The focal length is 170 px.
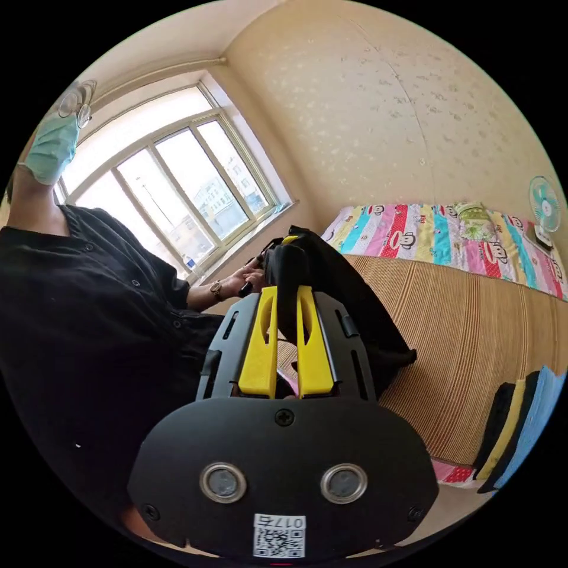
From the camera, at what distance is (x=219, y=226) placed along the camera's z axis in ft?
5.408

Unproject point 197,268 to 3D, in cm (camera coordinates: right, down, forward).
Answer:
(-88.5, -21.9, 153.4)

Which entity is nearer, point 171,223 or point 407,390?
point 407,390

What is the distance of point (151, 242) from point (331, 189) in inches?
80.21

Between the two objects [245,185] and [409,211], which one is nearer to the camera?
[409,211]

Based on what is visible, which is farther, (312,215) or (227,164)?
(312,215)

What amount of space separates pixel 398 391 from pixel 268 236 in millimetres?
1719

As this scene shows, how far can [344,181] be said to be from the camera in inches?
59.76

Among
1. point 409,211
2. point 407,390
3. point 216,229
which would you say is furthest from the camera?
point 216,229

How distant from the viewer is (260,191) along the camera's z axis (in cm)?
180.1

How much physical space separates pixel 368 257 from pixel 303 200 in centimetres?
128.9

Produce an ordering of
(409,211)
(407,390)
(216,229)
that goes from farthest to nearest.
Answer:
(216,229) → (409,211) → (407,390)

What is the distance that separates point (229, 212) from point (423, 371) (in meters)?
2.058

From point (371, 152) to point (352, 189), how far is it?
493 mm

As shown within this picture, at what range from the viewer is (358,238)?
1.278 metres

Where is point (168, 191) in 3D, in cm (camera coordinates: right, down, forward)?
(-117.2, -99.5, 124.6)

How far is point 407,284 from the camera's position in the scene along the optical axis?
2.552ft

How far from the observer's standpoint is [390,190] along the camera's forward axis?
1.245 m

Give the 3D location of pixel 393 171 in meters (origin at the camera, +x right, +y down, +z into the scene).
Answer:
(0.985, -1.082, 1.086)

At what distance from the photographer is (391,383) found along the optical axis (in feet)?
1.685

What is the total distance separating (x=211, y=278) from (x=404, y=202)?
2.041 metres

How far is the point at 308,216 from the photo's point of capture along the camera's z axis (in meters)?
2.021

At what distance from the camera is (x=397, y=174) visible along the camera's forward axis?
1.080 m
